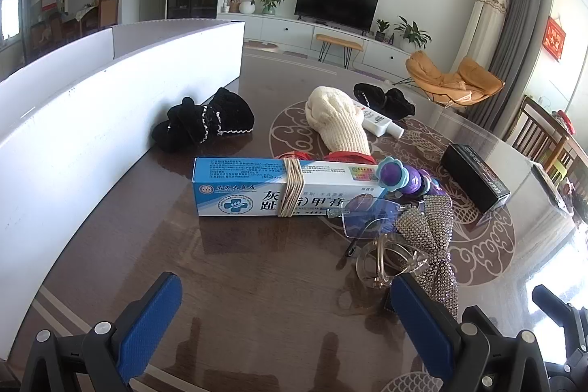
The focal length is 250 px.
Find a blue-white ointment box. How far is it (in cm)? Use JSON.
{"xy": [274, 194], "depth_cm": 16.5}
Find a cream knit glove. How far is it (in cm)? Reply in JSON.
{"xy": [339, 121], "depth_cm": 25.0}
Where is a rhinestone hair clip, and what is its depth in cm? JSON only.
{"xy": [432, 234], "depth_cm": 13.3}
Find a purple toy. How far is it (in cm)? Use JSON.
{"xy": [404, 178], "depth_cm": 16.0}
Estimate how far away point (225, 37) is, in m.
0.284
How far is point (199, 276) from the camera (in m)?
0.150
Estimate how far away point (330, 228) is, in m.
0.193
